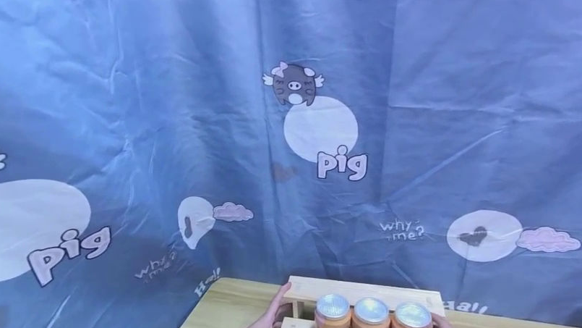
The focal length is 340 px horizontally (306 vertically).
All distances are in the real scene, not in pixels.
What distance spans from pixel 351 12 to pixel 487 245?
524 mm

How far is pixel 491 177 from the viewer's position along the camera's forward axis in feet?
1.91

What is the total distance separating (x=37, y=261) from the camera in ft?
1.23

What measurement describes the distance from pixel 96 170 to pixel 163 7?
1.045 feet

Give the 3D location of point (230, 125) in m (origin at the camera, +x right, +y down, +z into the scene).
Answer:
(-0.112, -0.078, 0.631)

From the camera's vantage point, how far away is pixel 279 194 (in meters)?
0.70

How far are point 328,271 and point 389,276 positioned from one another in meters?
0.14

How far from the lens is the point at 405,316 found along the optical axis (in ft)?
1.76

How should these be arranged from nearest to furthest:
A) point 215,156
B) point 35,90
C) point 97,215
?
point 35,90, point 97,215, point 215,156

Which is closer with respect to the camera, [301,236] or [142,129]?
[142,129]

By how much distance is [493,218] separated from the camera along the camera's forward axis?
2.024ft

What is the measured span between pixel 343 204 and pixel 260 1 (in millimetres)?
427

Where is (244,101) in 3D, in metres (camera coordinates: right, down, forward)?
(-0.084, -0.124, 0.618)

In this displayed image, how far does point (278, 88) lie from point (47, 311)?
501 mm

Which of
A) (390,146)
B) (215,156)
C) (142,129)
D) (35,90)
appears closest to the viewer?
(35,90)

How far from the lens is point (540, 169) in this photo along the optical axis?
55.1cm

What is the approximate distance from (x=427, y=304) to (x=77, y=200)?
23.03 inches

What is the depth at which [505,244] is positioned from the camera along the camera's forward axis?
62.9cm

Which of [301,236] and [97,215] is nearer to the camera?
[97,215]

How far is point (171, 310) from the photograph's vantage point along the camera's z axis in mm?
671

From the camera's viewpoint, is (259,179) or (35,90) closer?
(35,90)

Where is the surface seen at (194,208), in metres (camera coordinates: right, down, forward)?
(-0.206, 0.105, 0.704)

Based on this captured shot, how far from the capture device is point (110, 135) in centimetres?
42.3
